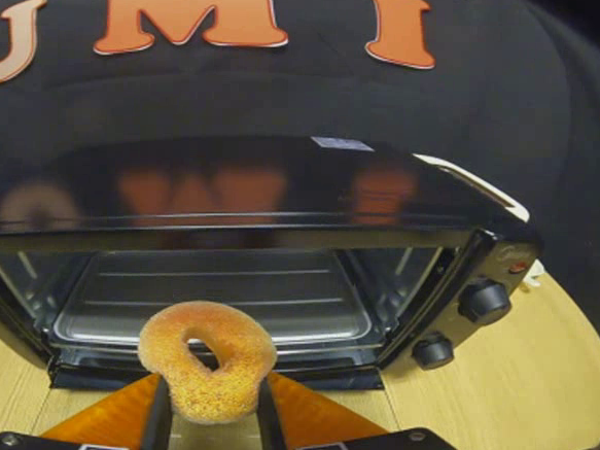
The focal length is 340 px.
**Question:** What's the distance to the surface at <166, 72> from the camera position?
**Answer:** From the lens, the surface at <166, 72> is about 61.8 centimeters away.

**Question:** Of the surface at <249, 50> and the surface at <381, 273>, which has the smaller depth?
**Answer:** Of the surface at <249, 50> and the surface at <381, 273>, nearest the camera position is the surface at <381, 273>.

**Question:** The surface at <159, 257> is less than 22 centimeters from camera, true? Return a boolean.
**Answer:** False

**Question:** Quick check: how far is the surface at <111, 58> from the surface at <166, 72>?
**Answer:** The surface at <166, 72> lies at a distance from the surface at <111, 58> of about 13.4 centimeters.

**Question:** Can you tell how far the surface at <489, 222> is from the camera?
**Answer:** The camera's distance to the surface at <489, 222> comes out to 19.1 centimeters.

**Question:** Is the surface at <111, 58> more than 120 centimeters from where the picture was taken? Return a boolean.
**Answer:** False

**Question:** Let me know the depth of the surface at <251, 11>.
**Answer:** In camera coordinates, the surface at <251, 11> has a depth of 56.2 centimeters.

